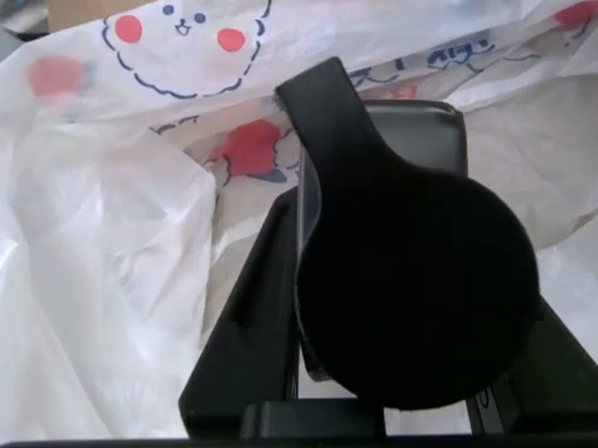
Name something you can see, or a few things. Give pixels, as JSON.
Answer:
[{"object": "open shopping bag", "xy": [93, 251]}]

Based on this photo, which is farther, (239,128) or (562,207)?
(239,128)

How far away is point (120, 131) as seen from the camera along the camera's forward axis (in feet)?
0.632

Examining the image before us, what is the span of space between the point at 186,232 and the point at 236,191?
3.1cm

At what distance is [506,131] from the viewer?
0.161 m

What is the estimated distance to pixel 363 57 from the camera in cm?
18.4

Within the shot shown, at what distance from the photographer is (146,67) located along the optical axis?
0.578ft

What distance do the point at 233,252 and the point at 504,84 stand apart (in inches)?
5.51

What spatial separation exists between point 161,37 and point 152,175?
0.197 feet

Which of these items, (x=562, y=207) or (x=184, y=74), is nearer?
(x=562, y=207)

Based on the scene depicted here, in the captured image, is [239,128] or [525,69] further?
[239,128]

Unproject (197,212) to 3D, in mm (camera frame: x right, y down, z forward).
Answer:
(-47, -6, 196)

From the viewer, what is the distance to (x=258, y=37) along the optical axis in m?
0.171

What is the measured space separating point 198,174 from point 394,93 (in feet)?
0.335

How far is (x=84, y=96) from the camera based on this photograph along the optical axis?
18.4 cm

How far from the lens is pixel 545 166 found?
148mm

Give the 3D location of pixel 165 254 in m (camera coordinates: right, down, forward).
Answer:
(-0.060, 0.014, 0.192)

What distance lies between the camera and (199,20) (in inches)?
6.60
